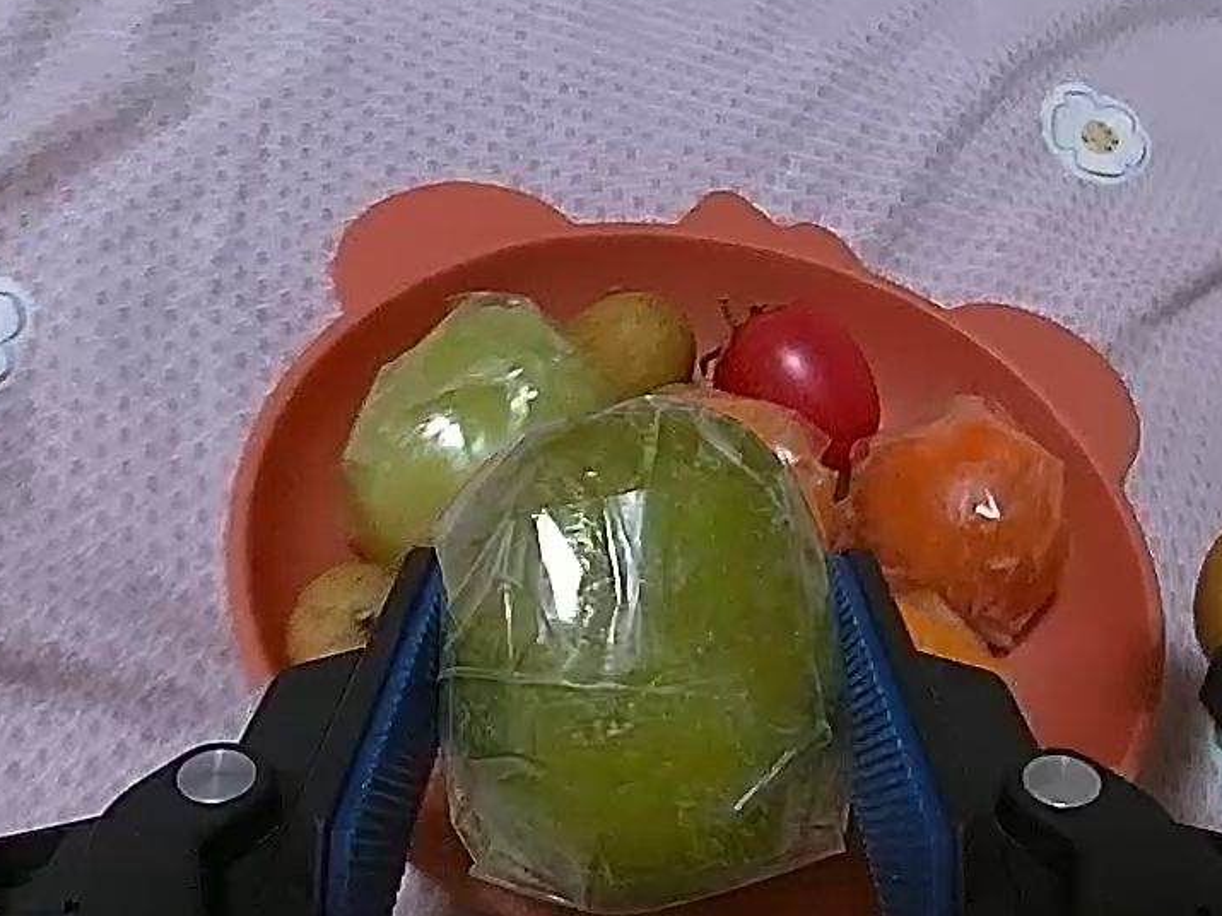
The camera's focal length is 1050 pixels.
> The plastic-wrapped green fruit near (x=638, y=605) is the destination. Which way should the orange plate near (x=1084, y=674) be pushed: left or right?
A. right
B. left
B
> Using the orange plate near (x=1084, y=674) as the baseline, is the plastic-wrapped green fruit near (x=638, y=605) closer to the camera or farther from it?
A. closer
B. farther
A
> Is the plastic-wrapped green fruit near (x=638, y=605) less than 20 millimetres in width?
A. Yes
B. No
B
